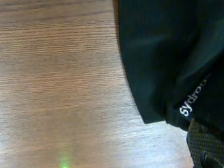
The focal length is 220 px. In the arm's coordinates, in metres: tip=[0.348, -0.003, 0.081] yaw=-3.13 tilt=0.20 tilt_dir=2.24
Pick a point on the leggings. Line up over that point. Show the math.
Leggings: at (204, 10)
Where the gripper would land: (66, 26)
Offset right in the picture ≈ 0.085 m
Offset up in the picture ≈ 0.025 m
Picture right, in the arm's axes = (cos(yaw), sin(yaw)) = (cos(-3.13), sin(-3.13)) = (-1.000, -0.012)
Picture up, in the arm's axes = (-sin(yaw), cos(yaw)) = (0.012, -1.000)
Move = offset right · picture right + offset up · picture up = 0.085 · (-1.000, -0.012) + 0.025 · (0.012, -1.000) = (-0.085, -0.026) m
Target = tip + move = (0.348, -0.003) + (-0.085, -0.026) = (0.263, -0.029) m
Length of the move = √((-0.085)² + (-0.026)²) = 0.089 m
Lined up already (within 0.02 m)? 0.089 ≥ 0.02, so no
